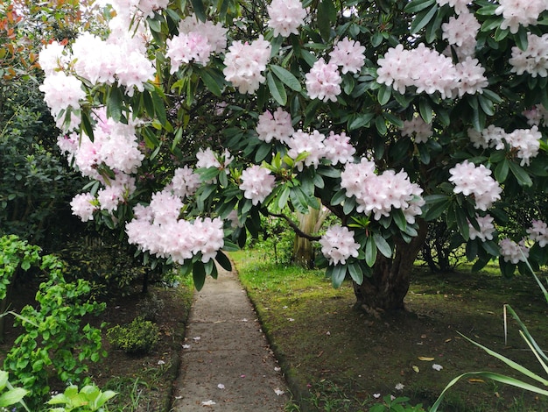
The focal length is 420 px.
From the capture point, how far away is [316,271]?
6.53 m

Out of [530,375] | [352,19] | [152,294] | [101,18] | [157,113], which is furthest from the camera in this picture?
[152,294]

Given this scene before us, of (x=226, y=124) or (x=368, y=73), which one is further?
(x=226, y=124)

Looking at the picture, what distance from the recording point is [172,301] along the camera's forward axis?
4.73m

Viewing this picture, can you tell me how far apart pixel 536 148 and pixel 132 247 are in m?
3.29

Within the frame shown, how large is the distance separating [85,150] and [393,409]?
201 centimetres

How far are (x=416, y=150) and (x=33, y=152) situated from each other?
8.80ft

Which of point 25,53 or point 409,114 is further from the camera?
point 25,53

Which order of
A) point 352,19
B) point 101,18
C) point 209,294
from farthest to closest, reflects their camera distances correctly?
1. point 209,294
2. point 101,18
3. point 352,19

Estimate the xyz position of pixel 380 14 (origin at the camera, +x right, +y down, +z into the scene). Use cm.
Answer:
(56, -101, 219)

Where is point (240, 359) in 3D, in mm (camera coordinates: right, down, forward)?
(-263, 1198, 3252)

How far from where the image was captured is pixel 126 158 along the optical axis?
2.11 metres

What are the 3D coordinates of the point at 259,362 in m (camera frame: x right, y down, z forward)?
(-0.11, 1.20, 3.21)

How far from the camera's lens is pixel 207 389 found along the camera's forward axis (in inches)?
108

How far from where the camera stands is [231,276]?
6859mm

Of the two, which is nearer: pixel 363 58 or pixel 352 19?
pixel 363 58

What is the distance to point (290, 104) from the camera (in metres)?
2.03

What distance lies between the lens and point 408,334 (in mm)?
3170

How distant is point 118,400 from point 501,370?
2.33 m

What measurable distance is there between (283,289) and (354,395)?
2.86 meters

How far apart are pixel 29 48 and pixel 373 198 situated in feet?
9.55

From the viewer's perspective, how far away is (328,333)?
336cm

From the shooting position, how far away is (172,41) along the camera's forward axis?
5.68 ft
